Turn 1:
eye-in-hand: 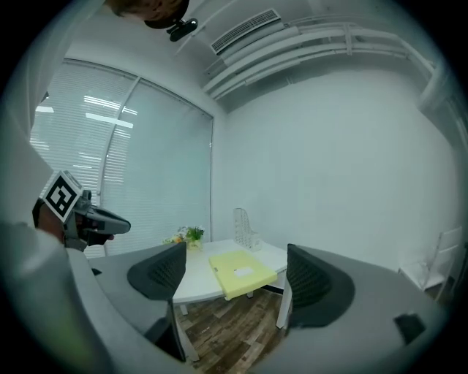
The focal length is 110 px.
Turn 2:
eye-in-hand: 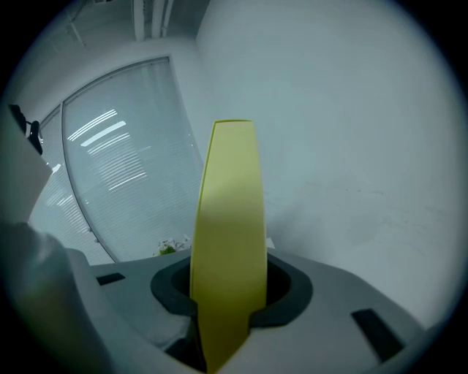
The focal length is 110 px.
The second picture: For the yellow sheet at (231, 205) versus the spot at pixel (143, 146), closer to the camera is the yellow sheet at (231, 205).
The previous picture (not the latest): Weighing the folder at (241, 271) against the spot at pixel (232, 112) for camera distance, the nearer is the folder at (241, 271).
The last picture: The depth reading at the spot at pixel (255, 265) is 0.06 metres.
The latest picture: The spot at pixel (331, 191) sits 0.35 metres from the camera.
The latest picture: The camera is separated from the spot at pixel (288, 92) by 0.33 metres.
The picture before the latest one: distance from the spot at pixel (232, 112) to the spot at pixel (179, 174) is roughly 1.48 metres
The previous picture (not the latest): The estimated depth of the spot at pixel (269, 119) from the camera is 1.30 metres.
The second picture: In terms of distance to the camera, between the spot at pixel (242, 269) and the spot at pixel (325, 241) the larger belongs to the spot at pixel (325, 241).
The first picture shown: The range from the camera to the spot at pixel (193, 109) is 1.29 metres.
